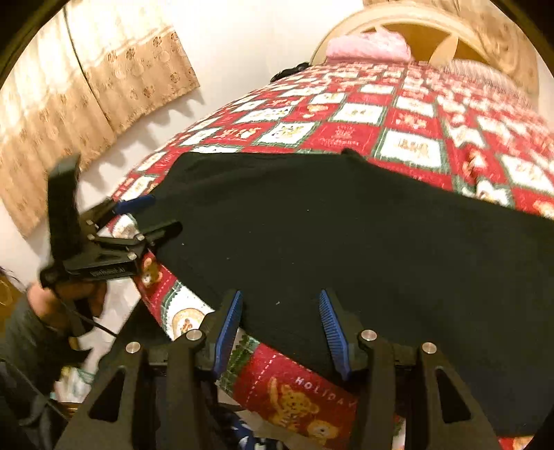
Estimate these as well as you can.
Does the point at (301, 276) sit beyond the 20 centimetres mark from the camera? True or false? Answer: false
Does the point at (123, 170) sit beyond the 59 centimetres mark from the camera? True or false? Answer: true
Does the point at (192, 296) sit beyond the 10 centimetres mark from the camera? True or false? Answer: true
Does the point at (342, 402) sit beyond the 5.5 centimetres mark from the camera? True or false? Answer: true
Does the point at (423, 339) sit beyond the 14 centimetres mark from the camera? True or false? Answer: false
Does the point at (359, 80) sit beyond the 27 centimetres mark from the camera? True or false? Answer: true
